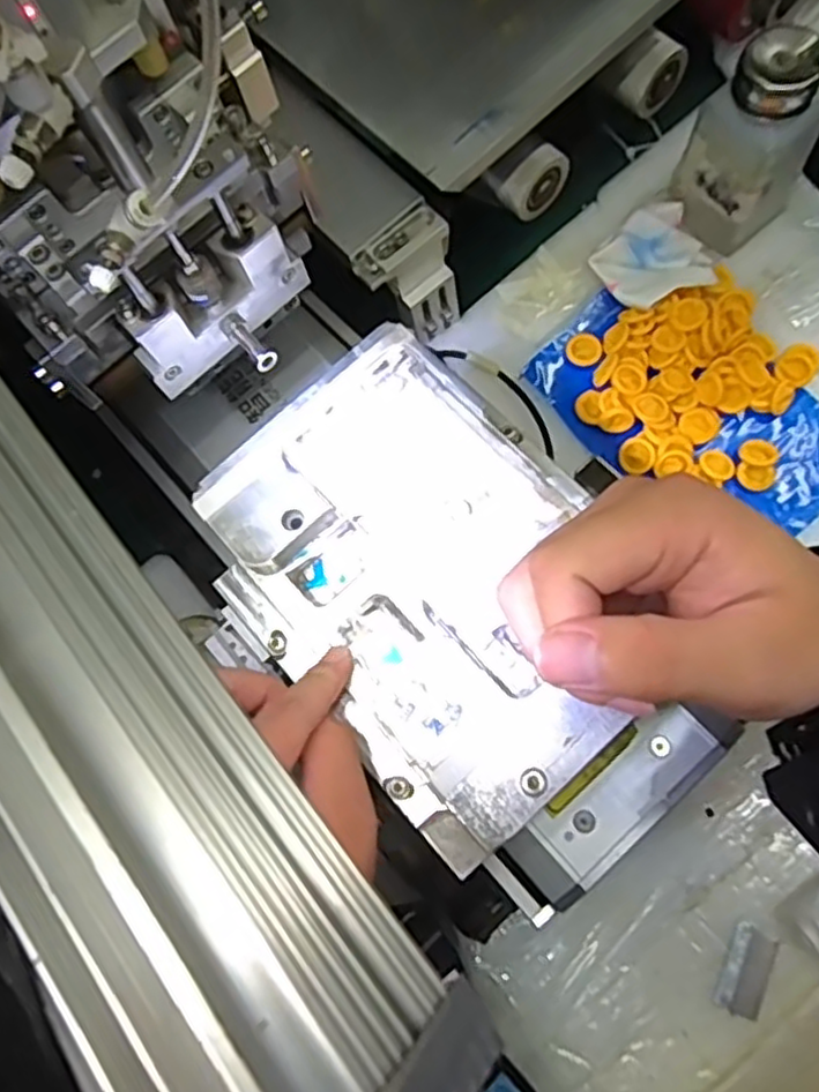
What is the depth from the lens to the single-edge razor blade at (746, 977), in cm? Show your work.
Edge pixels: (758, 926), (732, 1015)
Real size parallel to the image plane ≈ 4.4 cm
Size in pixels = √((758 − 732)² + (1015 − 926)²) = 93 px
Focal length ≈ 770 px
Distance from the camera = focal length × real size ÷ size in pixels = 770 × 4.4 ÷ 93 = 36.4 cm
